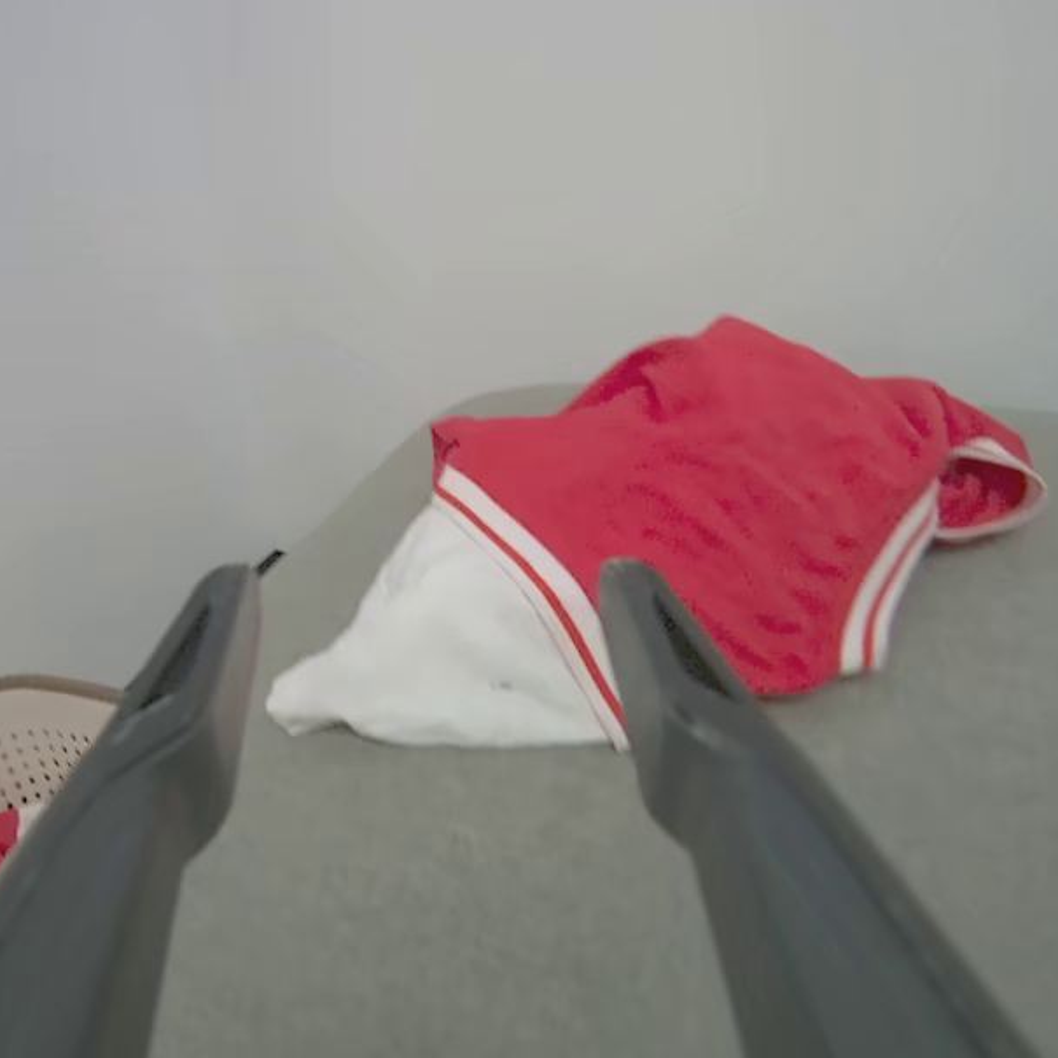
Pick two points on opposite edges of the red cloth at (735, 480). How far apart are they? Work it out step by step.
True size ≈ 14.4 cm
Opposite edges: (683, 337), (811, 685)
Size in the image = √((811 - 683)² + (685 - 337)²) = 371 px
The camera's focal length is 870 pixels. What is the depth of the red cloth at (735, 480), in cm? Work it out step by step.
Distance from the camera = focal length × true size / size in the image = 870 × 14.4 / 371 = 33.8 cm
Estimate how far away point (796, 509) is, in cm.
31.5
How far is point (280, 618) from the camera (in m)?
0.406
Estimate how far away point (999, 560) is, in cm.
34.6
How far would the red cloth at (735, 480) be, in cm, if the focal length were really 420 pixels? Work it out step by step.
Distance from the camera = focal length × true size / size in the image = 420 × 14.4 / 371 = 16.3 cm
